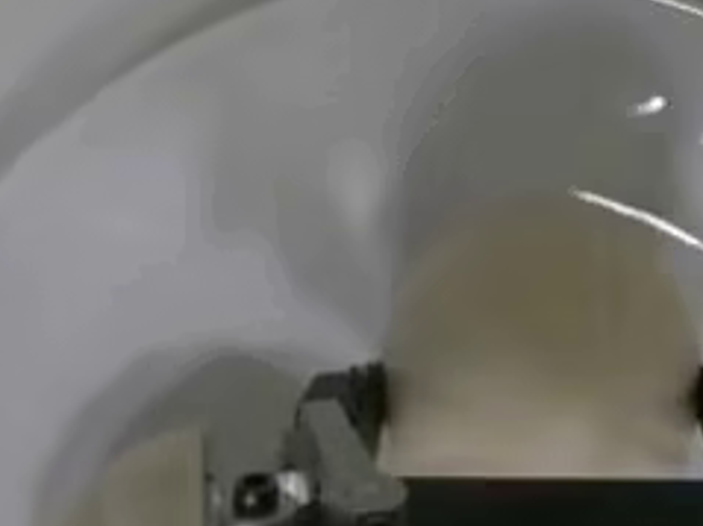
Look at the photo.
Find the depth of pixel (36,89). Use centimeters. 25.4 cm
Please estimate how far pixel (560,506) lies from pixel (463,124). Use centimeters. 10.7 cm
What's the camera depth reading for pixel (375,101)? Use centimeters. 23.3 cm
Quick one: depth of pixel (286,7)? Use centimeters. 22.3 cm
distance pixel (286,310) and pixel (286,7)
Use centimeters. 7.4 cm
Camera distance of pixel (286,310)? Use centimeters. 24.6 cm
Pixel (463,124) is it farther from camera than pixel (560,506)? yes
